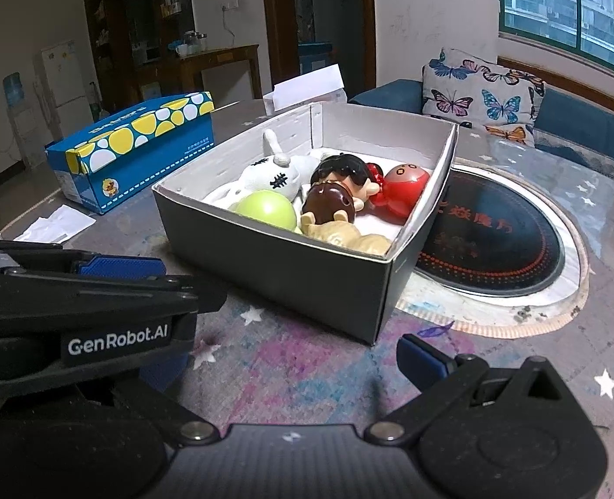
The camera's distance to the spot at <325, 47> comes out to 119.8 inches.
Between the spot at <225, 266> and the spot at <76, 25>, the one closer to the camera is the spot at <225, 266>.
The spot at <460, 68> has a depth from the camera of 54.6 inches.
The spot at <316, 99> lies at roughly 18.8 inches from the camera.
